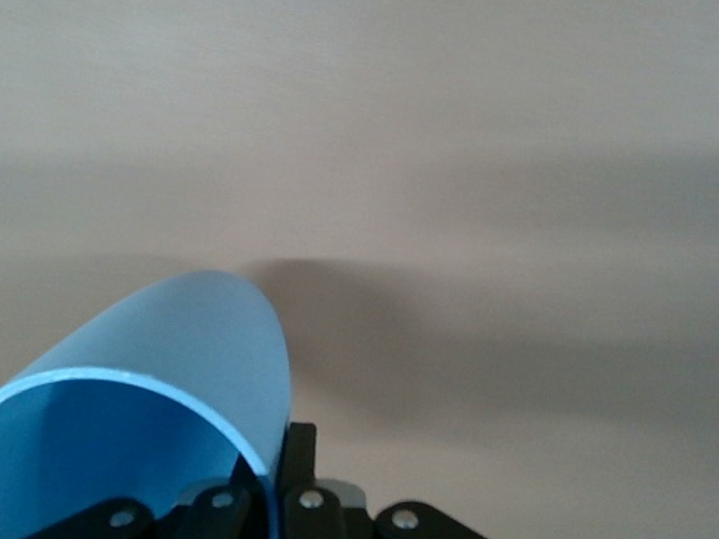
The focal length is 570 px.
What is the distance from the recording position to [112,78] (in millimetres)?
239

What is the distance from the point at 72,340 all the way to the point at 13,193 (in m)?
0.17

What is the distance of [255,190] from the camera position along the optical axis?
0.808 feet

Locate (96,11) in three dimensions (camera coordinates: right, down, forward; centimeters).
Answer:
(-11.2, -11.0, 23.1)

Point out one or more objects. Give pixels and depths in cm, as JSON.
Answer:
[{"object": "cup", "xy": [142, 433], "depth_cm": 19.0}]

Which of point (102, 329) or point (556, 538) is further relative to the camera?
point (556, 538)

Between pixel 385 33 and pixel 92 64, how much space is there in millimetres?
128

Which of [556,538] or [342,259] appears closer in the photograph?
[342,259]

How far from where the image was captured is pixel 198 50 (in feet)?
0.76

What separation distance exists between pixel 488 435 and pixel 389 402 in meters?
0.05

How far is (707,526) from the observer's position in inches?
10.56

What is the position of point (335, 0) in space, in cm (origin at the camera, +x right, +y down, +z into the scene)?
(-1.0, -10.6, 22.1)

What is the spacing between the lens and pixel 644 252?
0.24m

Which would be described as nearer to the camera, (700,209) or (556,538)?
(700,209)

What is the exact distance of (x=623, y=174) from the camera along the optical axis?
0.751 ft

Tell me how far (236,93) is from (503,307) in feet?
0.48

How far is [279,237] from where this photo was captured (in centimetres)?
25.1

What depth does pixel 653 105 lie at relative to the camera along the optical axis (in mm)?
220
